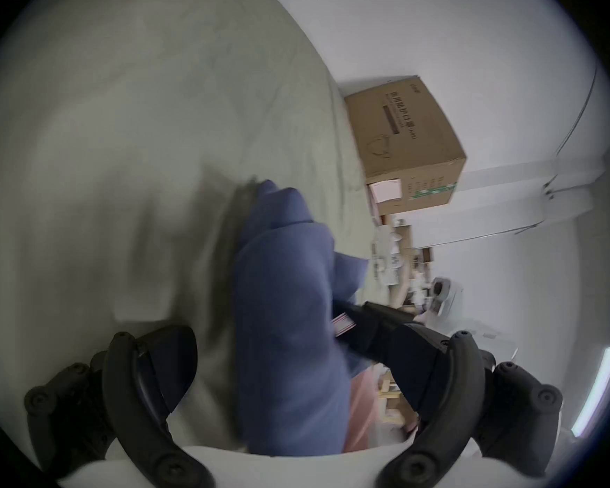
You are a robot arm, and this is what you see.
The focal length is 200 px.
The camera sees point (391,300) at a depth of 1104 millimeters.
Out of point (380,225) and point (254,90), the one further from the camera is point (380,225).
Of the pair point (245,204) and point (455,146), the one farther out is point (455,146).
Relative to the camera, point (251,187) sits at a depth of 131 millimeters.
The estimated distance from point (455,146) to point (351,222) is 732 millimeters.
The photo places point (351,222) at a depth of 392 millimeters.
